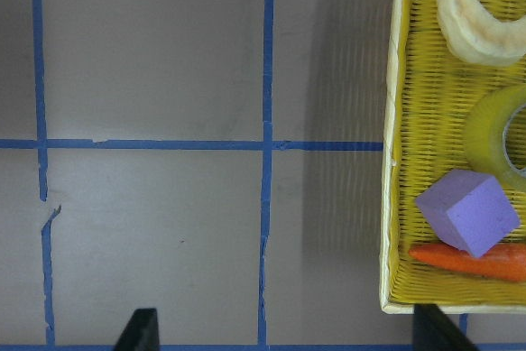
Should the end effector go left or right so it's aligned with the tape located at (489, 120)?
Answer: right
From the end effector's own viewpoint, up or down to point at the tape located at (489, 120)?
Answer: up
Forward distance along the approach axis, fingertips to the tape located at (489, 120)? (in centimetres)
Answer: 26.7
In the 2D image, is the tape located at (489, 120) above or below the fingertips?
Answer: above
